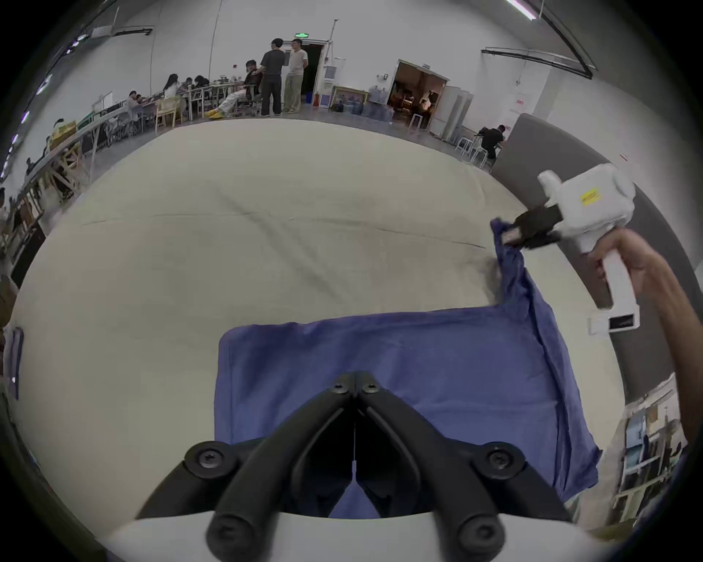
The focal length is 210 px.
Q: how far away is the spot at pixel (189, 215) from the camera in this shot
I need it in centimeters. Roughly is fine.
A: 27 centimeters
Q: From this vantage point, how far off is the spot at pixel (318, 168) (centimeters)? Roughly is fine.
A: 45 centimeters
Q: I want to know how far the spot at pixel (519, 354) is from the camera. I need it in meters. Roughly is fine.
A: 0.23 meters
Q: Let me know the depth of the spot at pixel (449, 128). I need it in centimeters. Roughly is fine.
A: 451 centimeters
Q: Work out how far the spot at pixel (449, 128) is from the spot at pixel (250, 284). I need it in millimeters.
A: 6809 millimeters
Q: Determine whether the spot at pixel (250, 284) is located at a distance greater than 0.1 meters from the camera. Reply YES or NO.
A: YES
